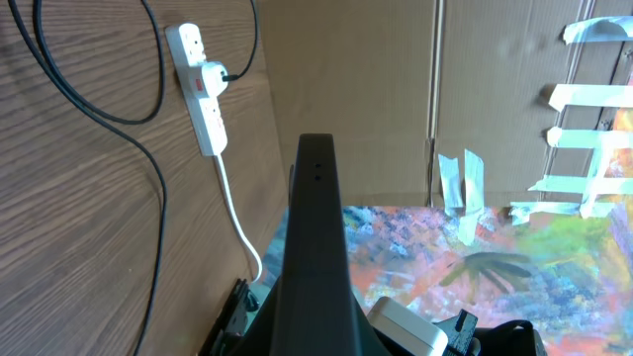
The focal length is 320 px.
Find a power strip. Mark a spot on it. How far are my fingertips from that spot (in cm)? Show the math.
Where the fingertips would meet: pixel (314, 292), depth ≈ 9.5 cm
Power strip: pixel (201, 73), depth ≈ 47.0 cm
Ahead = object depth - fingertip depth = 47.0 - 9.5 = 37.5 cm
Right of the fingertips ≈ -16.9 cm
Down from the fingertips ≈ -18.8 cm
Total distance = sqrt(ahead^2 + right^2 + down^2) = sqrt(37.5^2 + (-16.9)^2 + (-18.8)^2) = 45.2 cm
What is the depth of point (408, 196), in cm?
98.7
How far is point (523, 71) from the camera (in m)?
0.78
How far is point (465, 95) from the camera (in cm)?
82.8
